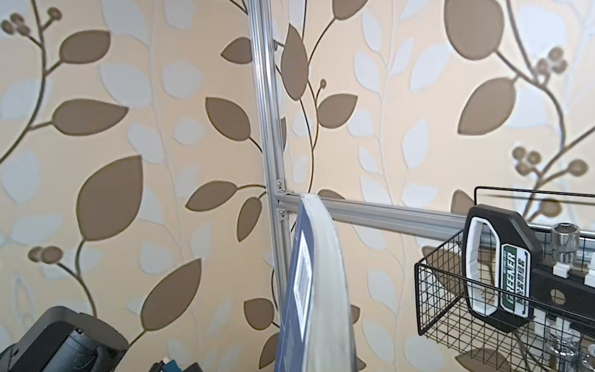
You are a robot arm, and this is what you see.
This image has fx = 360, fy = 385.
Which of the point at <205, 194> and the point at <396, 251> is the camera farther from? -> the point at <205, 194>
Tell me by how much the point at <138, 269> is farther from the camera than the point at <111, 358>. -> 0.419 metres
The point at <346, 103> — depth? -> 0.680 metres
